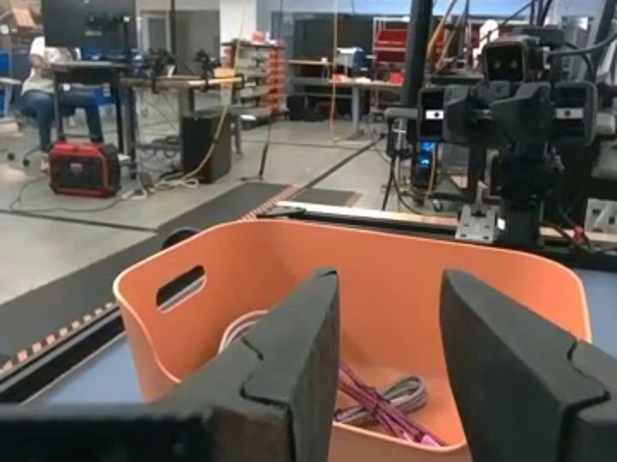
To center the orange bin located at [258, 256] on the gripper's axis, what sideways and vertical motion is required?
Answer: left by 3.2 inches / down by 6.1 inches
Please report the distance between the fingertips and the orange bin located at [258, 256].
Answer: 14.7 inches
